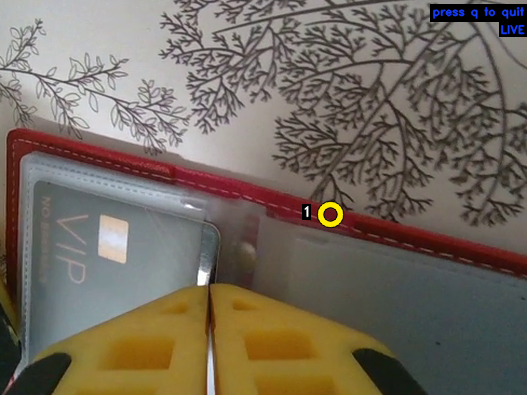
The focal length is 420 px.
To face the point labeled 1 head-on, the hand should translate 25 millimeters to the right and 22 millimeters up.
